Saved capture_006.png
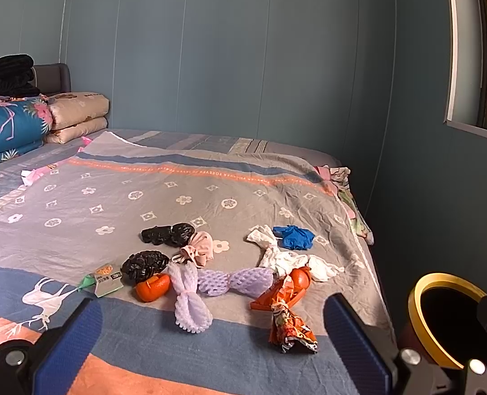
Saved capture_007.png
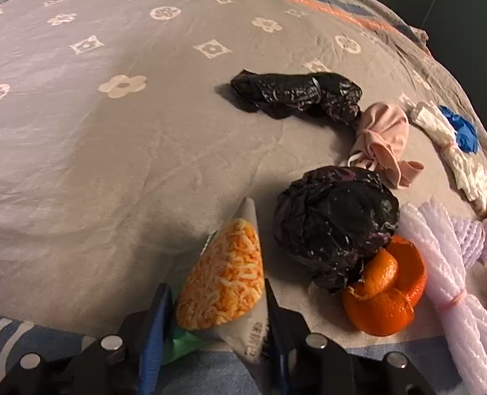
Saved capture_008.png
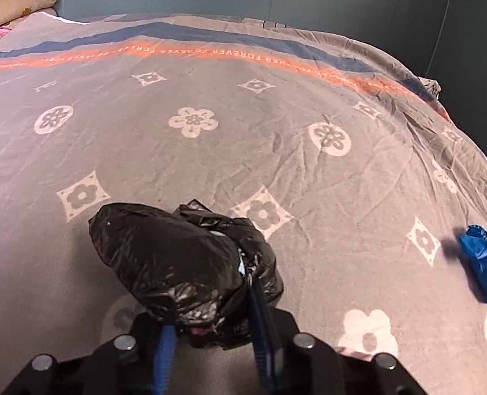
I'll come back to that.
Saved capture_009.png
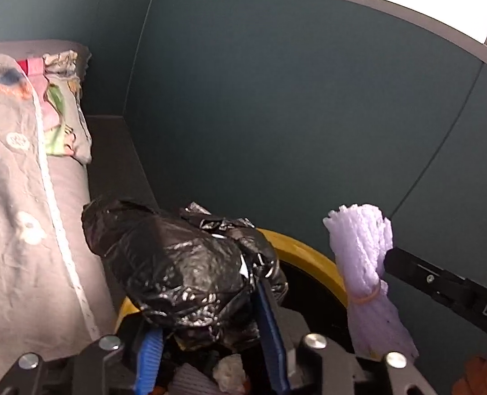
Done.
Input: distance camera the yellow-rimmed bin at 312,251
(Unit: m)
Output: approximately 0.310 metres
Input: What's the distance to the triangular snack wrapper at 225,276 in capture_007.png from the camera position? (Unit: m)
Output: approximately 0.096 metres
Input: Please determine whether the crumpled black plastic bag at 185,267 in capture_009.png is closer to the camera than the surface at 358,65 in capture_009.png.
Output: yes
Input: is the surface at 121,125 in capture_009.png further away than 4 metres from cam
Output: no
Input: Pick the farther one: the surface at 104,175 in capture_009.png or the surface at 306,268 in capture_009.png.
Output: the surface at 104,175 in capture_009.png
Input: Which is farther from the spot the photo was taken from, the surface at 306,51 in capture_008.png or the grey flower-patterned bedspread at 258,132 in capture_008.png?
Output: the surface at 306,51 in capture_008.png
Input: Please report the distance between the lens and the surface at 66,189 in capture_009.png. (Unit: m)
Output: approximately 0.337 metres
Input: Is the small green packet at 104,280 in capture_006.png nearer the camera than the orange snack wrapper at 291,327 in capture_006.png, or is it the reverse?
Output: the orange snack wrapper
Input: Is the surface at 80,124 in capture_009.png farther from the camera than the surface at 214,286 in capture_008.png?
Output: yes
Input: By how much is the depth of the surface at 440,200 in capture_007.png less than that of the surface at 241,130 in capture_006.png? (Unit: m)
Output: 1.688 metres
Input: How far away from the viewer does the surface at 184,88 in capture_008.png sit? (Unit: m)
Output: approximately 0.302 metres
